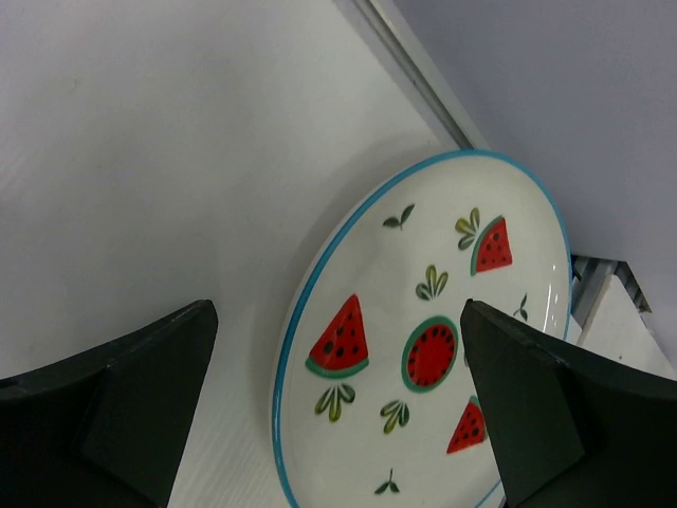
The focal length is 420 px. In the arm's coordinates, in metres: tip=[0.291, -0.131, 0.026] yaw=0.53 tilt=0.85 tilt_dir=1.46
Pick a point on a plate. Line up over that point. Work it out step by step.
Plate: at (377, 418)
Going straight down, the gripper lands at: (302, 294)
Offset right in the picture: about 0.040 m
Offset up in the picture: about -0.072 m
Picture right, in the arm's axes = (cos(yaw), sin(yaw)) = (cos(0.53), sin(0.53)) = (0.863, 0.506)
Picture up, in the arm's axes = (-sin(yaw), cos(yaw)) = (-0.506, 0.863)
Move = offset right * picture right + offset up * picture up = 0.040 * (0.863, 0.506) + (-0.072) * (-0.506, 0.863) = (0.071, -0.042) m
New position = tip + move = (0.291, -0.131) + (0.071, -0.042) = (0.362, -0.173) m
Distance to move = sqrt(0.071^2 + (-0.042)^2) = 0.082 m
Lined up already (within 0.02 m)? 0.082 >= 0.02, so no
